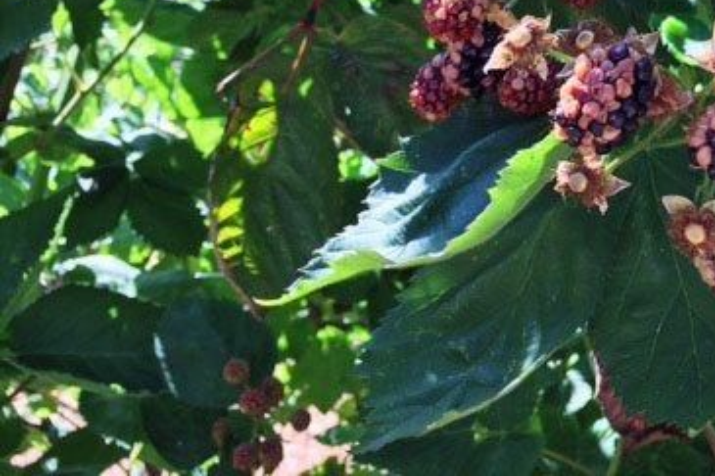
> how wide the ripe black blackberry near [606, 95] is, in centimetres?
1.6 centimetres
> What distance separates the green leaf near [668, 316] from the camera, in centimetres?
52.3 centimetres
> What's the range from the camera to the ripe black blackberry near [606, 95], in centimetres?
45.7 centimetres
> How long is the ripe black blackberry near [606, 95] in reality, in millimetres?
23 millimetres
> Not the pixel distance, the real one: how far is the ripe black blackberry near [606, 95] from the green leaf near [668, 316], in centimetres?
8.2 centimetres
